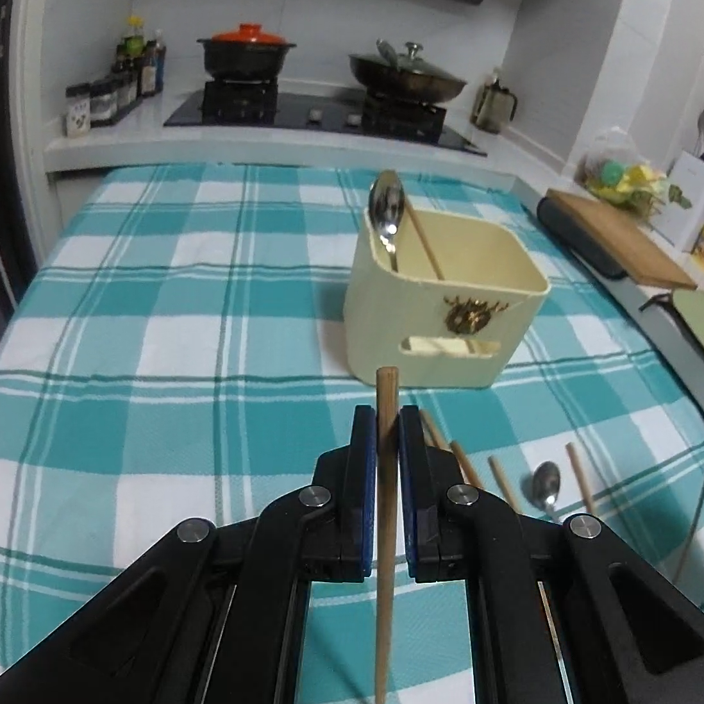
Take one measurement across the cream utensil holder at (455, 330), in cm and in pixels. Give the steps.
Actual size ≈ 17.6 cm
Edge pixels: (440, 387), (452, 214)
Apparent size = √((452 - 440)² + (387 - 214)²) = 173 px
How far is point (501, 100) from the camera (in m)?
1.123
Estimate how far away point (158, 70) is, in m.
0.845
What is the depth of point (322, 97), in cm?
105.0
